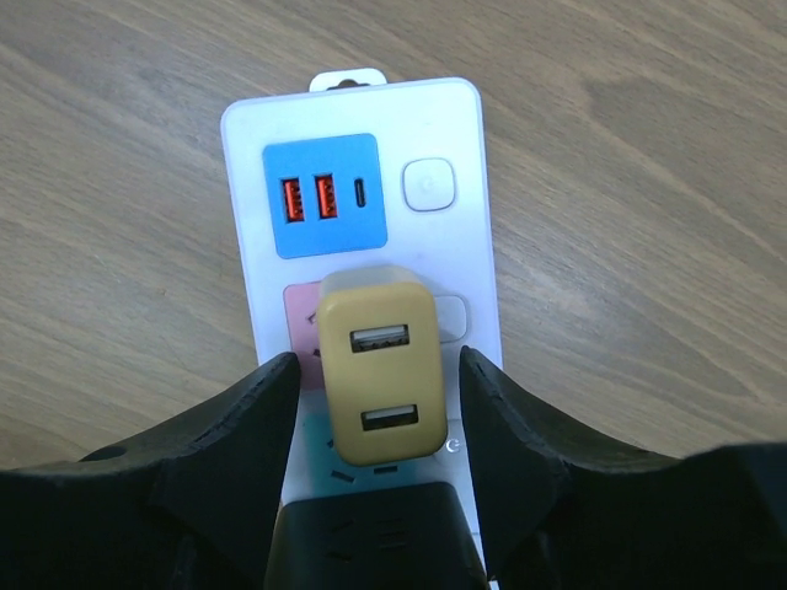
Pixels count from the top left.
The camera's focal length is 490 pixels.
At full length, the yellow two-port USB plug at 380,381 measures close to 1.9 inches.
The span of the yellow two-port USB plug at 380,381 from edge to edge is 1.2 inches.
